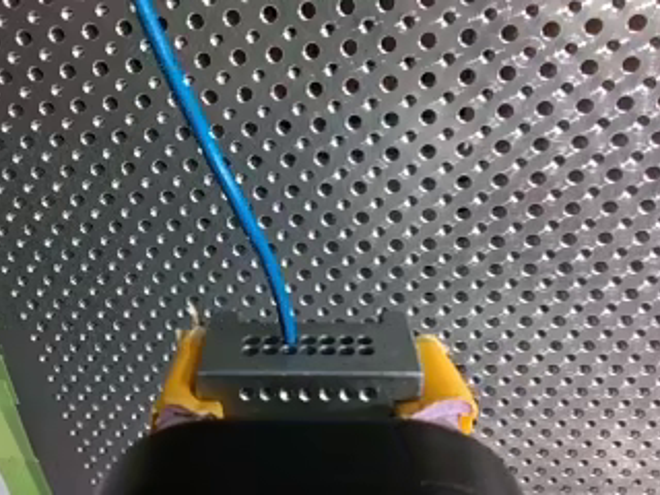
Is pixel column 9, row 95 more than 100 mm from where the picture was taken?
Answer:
Yes.
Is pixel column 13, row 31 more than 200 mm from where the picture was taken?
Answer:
Yes.
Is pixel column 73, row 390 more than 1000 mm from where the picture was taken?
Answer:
No.
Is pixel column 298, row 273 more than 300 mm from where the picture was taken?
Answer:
Yes.
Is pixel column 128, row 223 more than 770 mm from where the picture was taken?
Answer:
No.
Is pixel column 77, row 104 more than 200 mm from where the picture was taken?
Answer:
Yes.
